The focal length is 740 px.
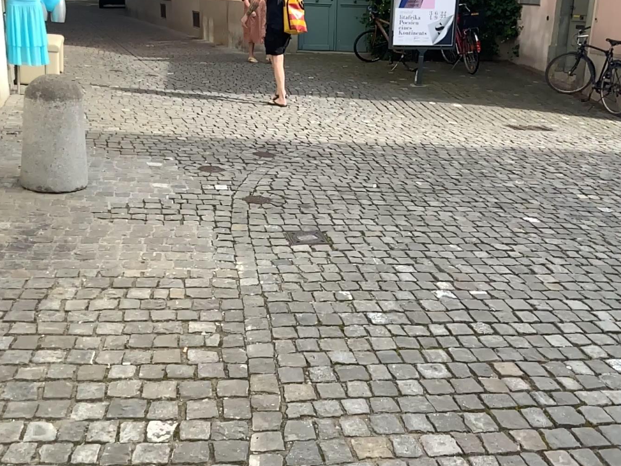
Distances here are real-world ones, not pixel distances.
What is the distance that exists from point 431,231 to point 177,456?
262 centimetres

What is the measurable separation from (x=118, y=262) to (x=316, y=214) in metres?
1.45

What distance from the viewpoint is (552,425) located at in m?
2.50

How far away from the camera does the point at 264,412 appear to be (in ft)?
8.02

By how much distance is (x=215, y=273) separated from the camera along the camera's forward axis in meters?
3.55

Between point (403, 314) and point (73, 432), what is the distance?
152cm

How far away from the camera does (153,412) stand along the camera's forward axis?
2396 millimetres

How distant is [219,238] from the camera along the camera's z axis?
4.04m

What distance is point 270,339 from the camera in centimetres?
294

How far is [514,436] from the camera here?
7.96 feet

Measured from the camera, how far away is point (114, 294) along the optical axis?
3231 millimetres

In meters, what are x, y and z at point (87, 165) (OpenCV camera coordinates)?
(-1.44, -0.43, 4.78)

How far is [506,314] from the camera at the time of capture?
3340 millimetres

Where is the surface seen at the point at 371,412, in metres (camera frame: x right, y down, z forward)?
(0.21, 0.60, 2.49)

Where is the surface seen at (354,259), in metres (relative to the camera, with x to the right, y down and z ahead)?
(0.23, 0.14, 3.89)
